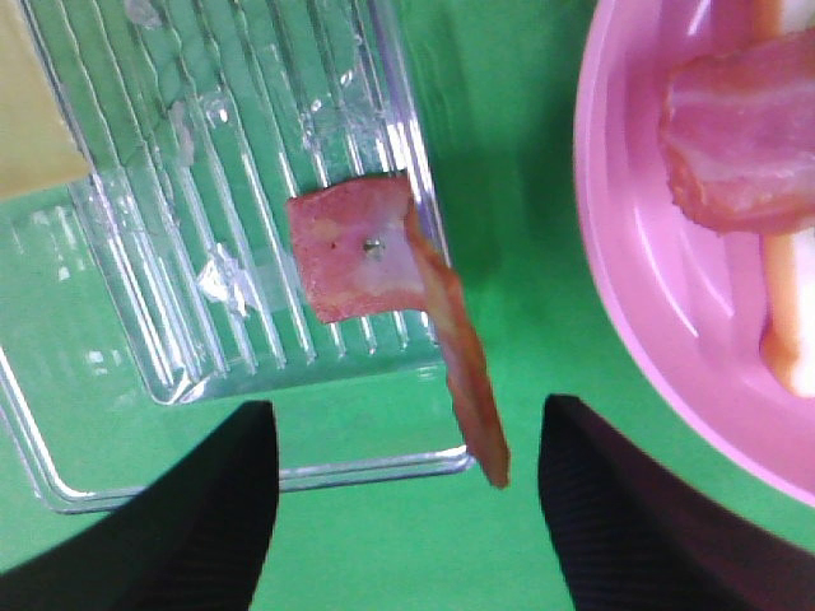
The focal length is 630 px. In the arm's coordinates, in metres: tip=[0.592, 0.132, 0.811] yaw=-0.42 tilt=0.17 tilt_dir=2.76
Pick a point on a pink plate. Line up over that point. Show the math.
Pink plate: at (680, 287)
Spot straight below the gripper: (444, 287)
Gap right in the image ≈ 0.064 m
Gap up in the image ≈ 0.010 m
Image right, in the arm's axes = (cos(yaw), sin(yaw)) = (cos(-0.42), sin(-0.42)) = (0.913, -0.408)
Image up, in the arm's axes = (-sin(yaw), cos(yaw)) = (0.408, 0.913)
Move = gap right × image right + gap up × image up = 0.064 × (0.913, -0.408) + 0.010 × (0.408, 0.913) = (0.063, -0.017) m
Target = tip + move = (0.592, 0.132) + (0.063, -0.017) = (0.655, 0.115) m
Length of the move = √(0.063² + (-0.017)²) = 0.065 m
Lined up before the move (within 0.02 m)? 0.065 ≥ 0.02, so no
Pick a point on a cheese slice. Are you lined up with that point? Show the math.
Cheese slice: at (41, 158)
Spot straight below the gripper: (444, 287)
Gap right in the image ≈ -0.122 m
Gap up in the image ≈ 0.035 m
Image right, in the arm's axes = (cos(yaw), sin(yaw)) = (cos(-0.42), sin(-0.42)) = (0.913, -0.408)
Image up, in the arm's axes = (-sin(yaw), cos(yaw)) = (0.408, 0.913)
Move = gap right × image right + gap up × image up = -0.122 × (0.913, -0.408) + 0.035 × (0.408, 0.913) = (-0.097, 0.082) m
Target = tip + move = (0.592, 0.132) + (-0.097, 0.082) = (0.495, 0.214) m
Length of the move = √((-0.097)² + 0.082²) = 0.127 m
Lined up (within 0.02 m)? 0.127 ≥ 0.02, so no
